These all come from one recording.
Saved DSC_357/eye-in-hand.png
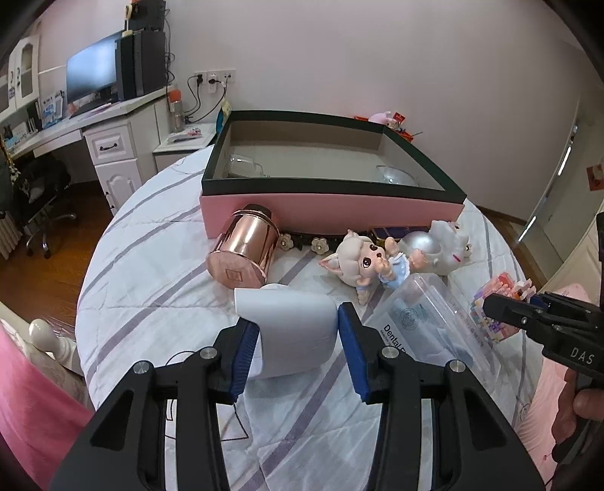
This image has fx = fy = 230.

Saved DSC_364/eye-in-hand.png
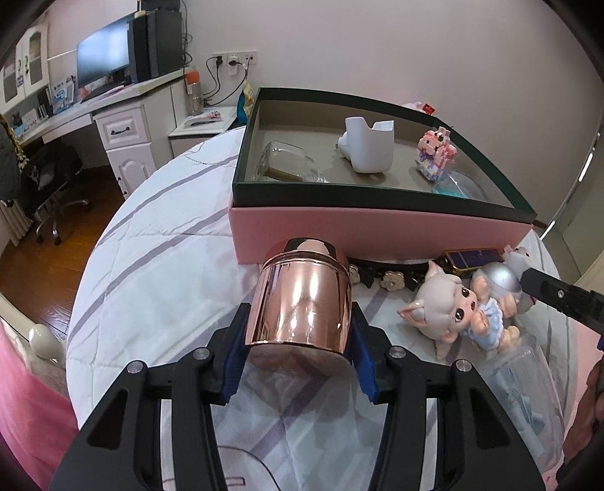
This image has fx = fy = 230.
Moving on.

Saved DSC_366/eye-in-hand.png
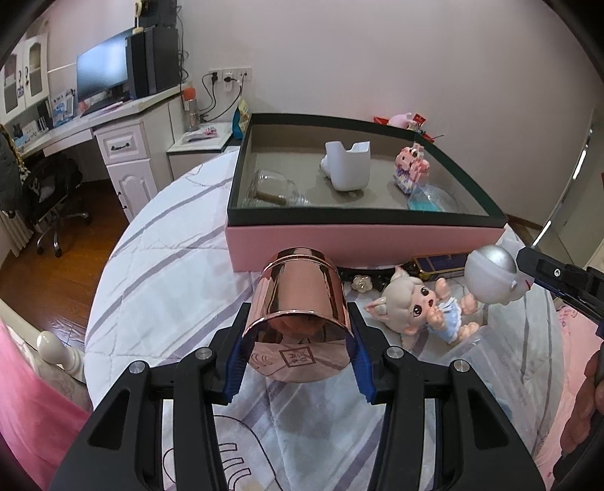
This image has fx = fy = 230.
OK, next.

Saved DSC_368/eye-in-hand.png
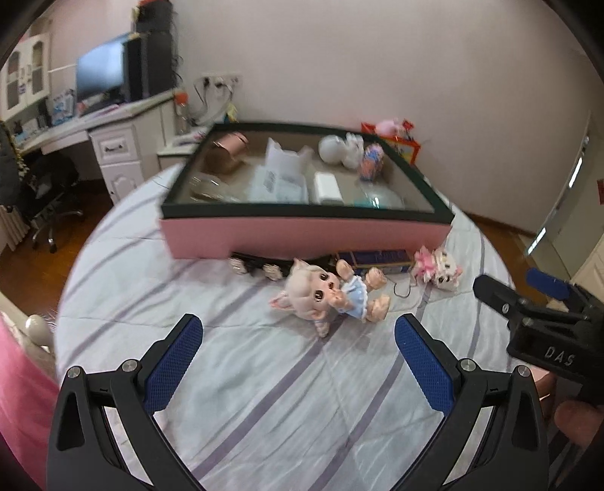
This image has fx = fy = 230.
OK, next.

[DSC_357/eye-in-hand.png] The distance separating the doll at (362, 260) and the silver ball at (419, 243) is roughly 6.0 cm.
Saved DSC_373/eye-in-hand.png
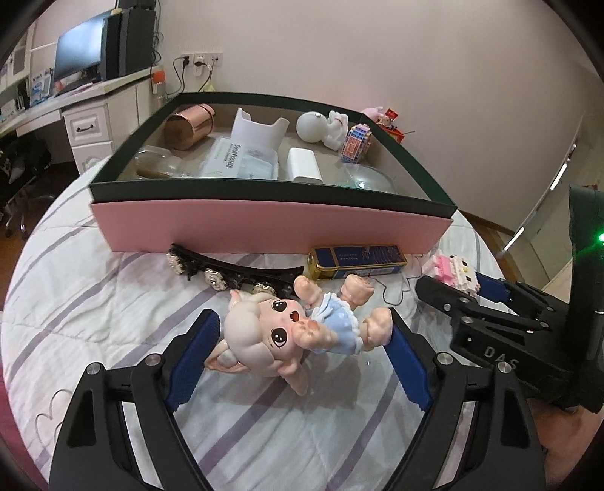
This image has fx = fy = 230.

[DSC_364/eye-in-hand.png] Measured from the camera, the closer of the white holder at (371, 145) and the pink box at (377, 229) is the pink box.
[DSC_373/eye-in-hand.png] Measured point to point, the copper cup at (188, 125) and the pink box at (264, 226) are 16.6 cm apart.
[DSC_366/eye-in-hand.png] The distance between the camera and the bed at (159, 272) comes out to 16.4 cm.
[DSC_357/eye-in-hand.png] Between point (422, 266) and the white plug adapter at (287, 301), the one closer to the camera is the white plug adapter at (287, 301).
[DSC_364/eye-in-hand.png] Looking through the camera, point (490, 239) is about 15.0 cm away.
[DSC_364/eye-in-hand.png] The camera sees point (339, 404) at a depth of 9.3 cm.
